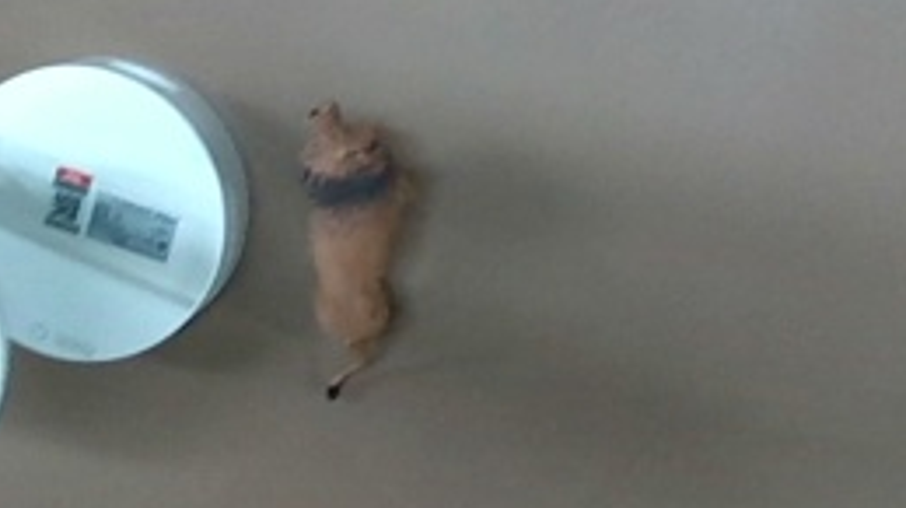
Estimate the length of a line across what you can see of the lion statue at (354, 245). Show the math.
Physical size ~ 3.4 cm
Edges: (309, 250), (400, 241)
Size in the image = sqrt((400 - 309)**2 + (250 - 241)**2) = 91 px
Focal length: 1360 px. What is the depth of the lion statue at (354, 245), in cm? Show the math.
Distance from the camera = focal length * physical size / size in the image = 1360 * 3.4 / 91 = 50.8 cm
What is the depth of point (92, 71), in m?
0.508
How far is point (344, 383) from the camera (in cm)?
55.6
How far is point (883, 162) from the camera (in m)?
0.517
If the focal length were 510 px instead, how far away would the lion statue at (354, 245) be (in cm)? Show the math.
Distance from the camera = focal length * physical size / size in the image = 510 * 3.4 / 91 = 19.1 cm
